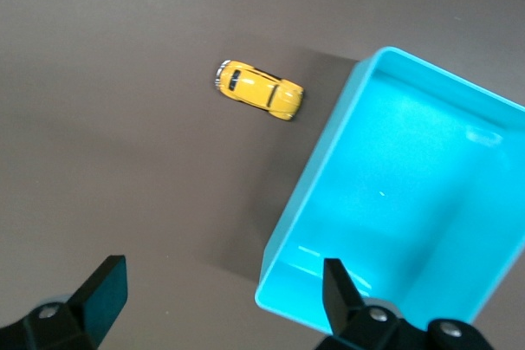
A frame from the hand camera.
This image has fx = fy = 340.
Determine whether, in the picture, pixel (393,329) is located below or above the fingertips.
below

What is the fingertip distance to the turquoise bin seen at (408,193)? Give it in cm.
37.7

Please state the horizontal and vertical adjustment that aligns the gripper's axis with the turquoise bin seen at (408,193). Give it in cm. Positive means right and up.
[23.3, -4.4]

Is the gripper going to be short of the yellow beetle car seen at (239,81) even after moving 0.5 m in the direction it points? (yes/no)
no

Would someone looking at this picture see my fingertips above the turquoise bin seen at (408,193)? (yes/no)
no

